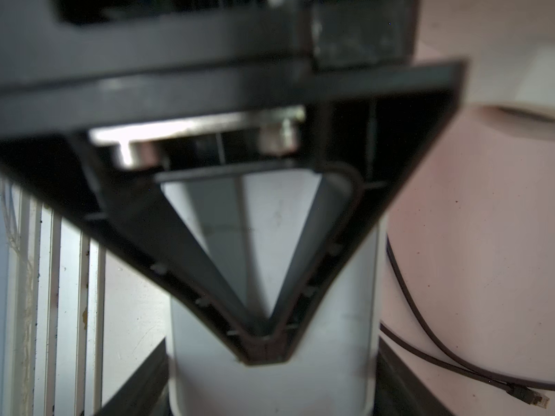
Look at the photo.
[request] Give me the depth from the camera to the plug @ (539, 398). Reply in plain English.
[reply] Maybe 10.6 in.
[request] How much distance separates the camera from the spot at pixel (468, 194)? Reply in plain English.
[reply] The camera is 10.8 in from the spot at pixel (468, 194).
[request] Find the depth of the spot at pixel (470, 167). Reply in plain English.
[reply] Looks like 10.9 in.
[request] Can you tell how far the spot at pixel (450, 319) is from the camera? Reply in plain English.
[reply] Approximately 10.6 in.
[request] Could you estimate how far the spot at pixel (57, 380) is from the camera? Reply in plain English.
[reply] Maybe 9.0 in.
